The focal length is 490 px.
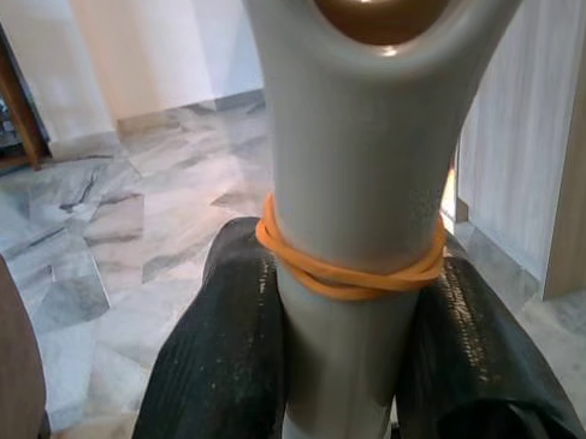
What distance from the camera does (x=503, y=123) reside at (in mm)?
1144

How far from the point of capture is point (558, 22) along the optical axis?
0.894 m

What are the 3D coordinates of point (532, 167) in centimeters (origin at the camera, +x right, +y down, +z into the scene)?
(53.2, -11.5, 108.2)

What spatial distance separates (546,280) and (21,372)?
3.649 ft

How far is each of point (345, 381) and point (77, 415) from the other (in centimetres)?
119.3

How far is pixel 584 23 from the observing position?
33.02 inches

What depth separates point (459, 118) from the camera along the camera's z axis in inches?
2.42

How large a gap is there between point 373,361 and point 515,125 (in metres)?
1.163

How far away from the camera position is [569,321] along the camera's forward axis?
1102 millimetres

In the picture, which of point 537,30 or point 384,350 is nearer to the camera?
point 384,350

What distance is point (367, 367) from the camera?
74mm

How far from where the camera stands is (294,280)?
2.60 inches

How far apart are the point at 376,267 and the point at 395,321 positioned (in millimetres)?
11

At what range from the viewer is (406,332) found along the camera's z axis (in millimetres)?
72

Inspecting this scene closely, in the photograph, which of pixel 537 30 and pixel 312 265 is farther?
pixel 537 30

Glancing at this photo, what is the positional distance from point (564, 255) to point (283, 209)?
3.974 ft

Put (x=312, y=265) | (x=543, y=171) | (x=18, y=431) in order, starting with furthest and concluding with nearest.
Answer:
(x=543, y=171) → (x=18, y=431) → (x=312, y=265)

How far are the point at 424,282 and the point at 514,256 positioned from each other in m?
1.324

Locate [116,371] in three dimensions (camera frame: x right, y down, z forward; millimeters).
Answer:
(-425, 364, 1188)

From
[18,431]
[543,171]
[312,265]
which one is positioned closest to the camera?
[312,265]

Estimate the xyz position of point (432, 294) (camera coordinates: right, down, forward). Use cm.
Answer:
(2.1, 1.1, 7.2)

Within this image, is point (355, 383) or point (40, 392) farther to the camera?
point (40, 392)

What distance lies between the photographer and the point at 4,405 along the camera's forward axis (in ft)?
2.702
